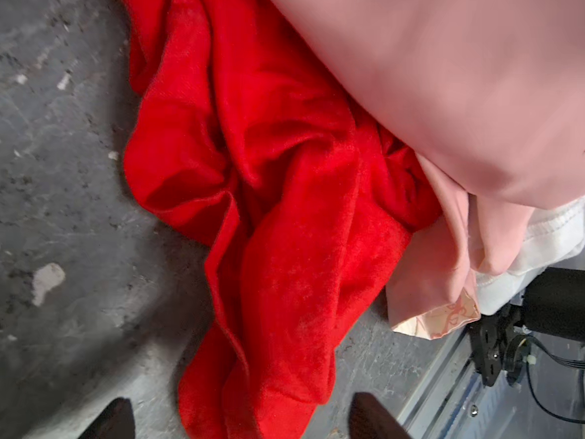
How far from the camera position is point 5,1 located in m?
0.089

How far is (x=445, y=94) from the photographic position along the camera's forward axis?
11.4 cm

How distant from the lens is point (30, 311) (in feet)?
0.309

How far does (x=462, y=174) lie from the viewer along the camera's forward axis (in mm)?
150

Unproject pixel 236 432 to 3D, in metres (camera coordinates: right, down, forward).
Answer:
(-0.020, 0.068, 0.110)

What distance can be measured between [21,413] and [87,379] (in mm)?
20

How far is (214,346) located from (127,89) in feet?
0.316

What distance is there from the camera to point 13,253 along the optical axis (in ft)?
0.298

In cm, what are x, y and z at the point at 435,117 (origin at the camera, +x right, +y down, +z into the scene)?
(4.7, -3.2, 12.3)

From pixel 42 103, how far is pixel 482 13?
0.130 metres

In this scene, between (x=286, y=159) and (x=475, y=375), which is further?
(x=475, y=375)

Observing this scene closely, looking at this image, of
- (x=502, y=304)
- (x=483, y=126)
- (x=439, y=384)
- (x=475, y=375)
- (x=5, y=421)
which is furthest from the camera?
(x=475, y=375)

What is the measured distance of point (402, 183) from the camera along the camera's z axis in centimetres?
16.7

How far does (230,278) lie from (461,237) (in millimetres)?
107

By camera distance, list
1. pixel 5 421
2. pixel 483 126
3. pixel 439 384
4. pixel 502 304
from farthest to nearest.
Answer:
pixel 502 304, pixel 439 384, pixel 483 126, pixel 5 421

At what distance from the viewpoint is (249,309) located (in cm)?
12.0

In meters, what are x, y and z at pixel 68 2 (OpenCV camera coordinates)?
(-0.074, -0.066, 0.101)

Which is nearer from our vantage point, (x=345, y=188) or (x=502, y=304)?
(x=345, y=188)

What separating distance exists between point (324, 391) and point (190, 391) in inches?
2.03

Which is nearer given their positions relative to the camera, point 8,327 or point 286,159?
point 8,327

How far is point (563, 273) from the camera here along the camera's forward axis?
0.358 m

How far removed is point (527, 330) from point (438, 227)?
0.281m

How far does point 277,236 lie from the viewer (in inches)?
4.88
